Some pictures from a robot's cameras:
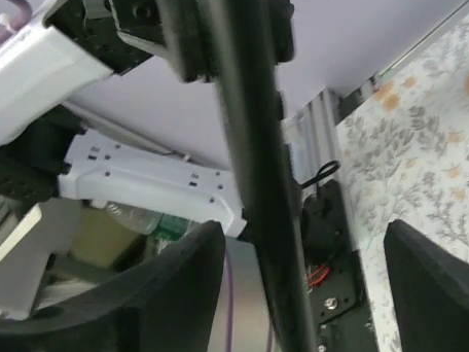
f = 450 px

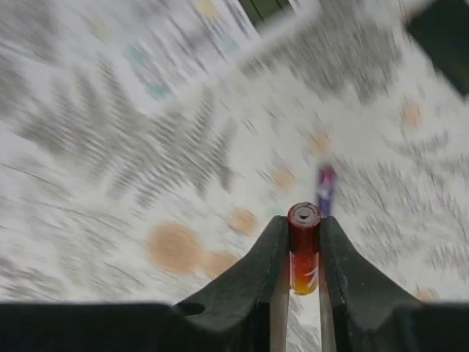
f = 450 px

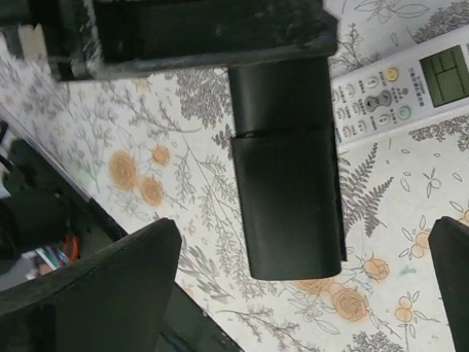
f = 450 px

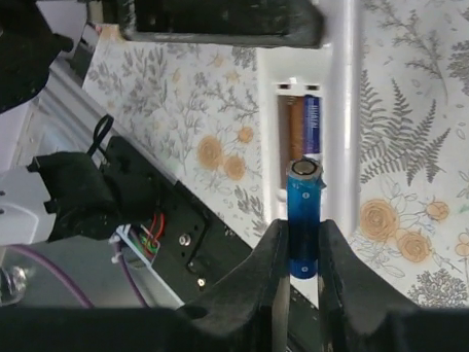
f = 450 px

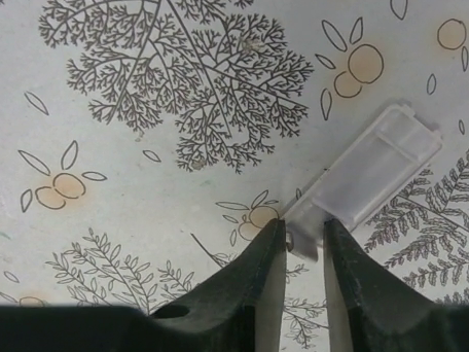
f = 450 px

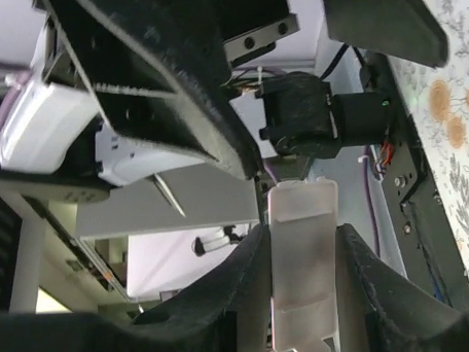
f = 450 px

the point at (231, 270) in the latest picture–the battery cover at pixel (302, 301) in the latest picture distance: 0.05 m.
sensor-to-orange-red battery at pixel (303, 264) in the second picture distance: 0.15 m.
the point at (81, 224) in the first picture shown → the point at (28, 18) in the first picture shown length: 2.13 m.
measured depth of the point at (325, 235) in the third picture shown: 0.18 m.
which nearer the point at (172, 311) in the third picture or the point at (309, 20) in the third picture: The point at (309, 20) in the third picture.
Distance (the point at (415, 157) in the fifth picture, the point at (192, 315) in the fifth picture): 0.09 m.
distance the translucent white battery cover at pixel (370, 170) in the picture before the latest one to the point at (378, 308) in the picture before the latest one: 0.07 m.
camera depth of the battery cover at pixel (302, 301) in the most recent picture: 0.14 m.
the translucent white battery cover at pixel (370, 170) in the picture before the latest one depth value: 0.14 m.
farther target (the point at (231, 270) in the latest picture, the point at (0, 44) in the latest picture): The point at (0, 44) in the latest picture.
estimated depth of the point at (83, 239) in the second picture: 0.35 m.
